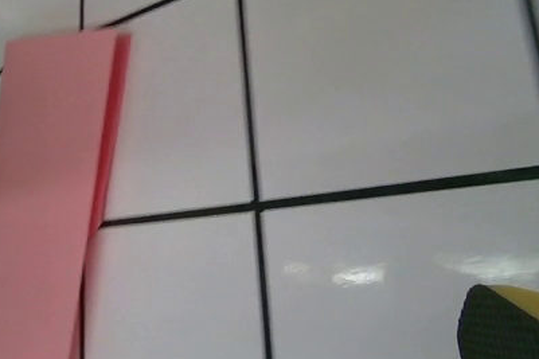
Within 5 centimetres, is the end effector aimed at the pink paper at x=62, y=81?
no
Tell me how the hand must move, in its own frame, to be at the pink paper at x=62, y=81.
left 7.4 centimetres, then down 3.7 centimetres, then forward 19.9 centimetres
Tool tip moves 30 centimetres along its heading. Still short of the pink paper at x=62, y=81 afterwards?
no
